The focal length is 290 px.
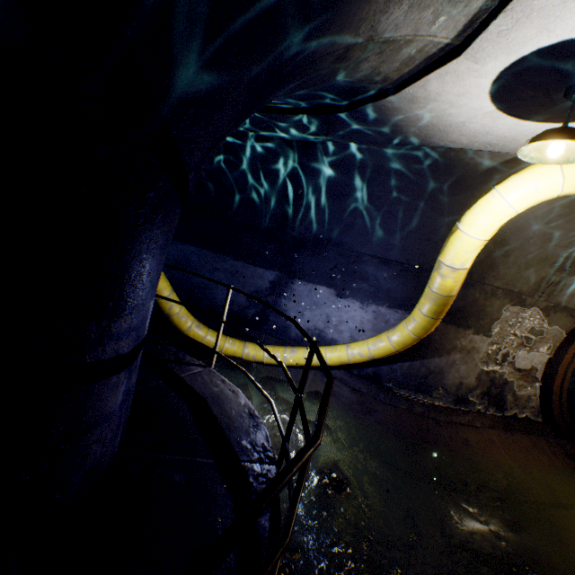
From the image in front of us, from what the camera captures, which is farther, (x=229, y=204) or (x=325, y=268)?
(x=229, y=204)

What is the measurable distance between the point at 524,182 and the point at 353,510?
4.24 meters

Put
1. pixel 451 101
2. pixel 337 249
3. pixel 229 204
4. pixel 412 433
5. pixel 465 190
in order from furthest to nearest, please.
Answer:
pixel 229 204, pixel 337 249, pixel 412 433, pixel 465 190, pixel 451 101

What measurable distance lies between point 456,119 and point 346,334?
4312 mm

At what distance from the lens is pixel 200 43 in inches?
53.8

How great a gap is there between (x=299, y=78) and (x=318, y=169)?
3.33m

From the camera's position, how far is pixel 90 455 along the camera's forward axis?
1.98 m

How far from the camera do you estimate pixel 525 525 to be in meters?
4.15

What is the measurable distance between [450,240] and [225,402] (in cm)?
351

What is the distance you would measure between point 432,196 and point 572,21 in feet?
9.98

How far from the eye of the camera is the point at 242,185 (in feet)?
21.7

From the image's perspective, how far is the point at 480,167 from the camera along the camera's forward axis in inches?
158

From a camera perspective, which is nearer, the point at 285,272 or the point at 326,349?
the point at 326,349

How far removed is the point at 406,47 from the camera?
232 cm

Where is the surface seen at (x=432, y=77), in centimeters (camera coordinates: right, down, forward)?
(129, -187, 256)

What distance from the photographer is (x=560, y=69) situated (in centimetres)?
212

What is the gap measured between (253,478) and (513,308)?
18.6ft

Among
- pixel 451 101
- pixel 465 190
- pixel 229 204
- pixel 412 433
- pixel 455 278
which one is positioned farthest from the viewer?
pixel 229 204

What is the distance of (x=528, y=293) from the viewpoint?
542cm

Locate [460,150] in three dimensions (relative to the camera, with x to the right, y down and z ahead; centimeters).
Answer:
(234, -185, 388)

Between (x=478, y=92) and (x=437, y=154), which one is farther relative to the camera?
(x=437, y=154)

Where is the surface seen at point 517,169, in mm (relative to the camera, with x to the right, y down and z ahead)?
(3068, -1573, 3828)

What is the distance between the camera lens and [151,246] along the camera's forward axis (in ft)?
6.18
